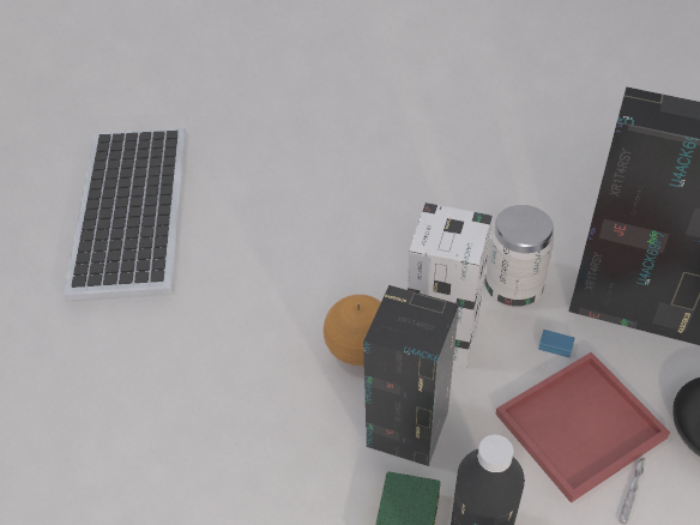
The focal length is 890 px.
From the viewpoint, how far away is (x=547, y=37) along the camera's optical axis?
1446 mm

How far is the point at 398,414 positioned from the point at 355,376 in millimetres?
143

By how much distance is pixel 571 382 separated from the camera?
1000mm

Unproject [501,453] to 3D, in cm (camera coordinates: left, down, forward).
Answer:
(-13.2, 16.6, 76.4)

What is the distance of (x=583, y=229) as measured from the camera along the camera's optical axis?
1161 millimetres

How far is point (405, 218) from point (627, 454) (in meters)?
0.428

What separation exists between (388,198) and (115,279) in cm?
37.2

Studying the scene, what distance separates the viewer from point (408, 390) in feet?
2.773

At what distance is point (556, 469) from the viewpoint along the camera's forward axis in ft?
3.048

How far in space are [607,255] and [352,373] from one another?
0.317 m

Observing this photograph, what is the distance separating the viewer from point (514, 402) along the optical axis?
3.194 feet

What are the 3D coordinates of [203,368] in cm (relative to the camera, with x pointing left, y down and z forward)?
(16.9, 12.3, 103.3)

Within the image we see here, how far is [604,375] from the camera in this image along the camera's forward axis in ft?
3.277

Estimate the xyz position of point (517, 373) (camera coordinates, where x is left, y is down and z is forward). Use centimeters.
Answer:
(-19.3, 12.8, 101.4)

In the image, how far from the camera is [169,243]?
45.09 inches

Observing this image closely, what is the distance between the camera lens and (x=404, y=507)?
2.877 feet

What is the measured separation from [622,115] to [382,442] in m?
0.415
